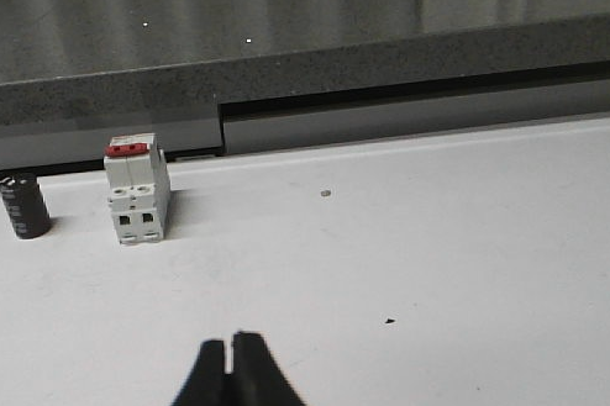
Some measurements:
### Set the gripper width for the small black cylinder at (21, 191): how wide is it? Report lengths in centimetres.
roughly 2.8 centimetres

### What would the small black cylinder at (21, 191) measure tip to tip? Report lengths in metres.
About 0.052 metres, I think.

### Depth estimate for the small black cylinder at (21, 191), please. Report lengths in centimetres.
Approximately 47.9 centimetres.

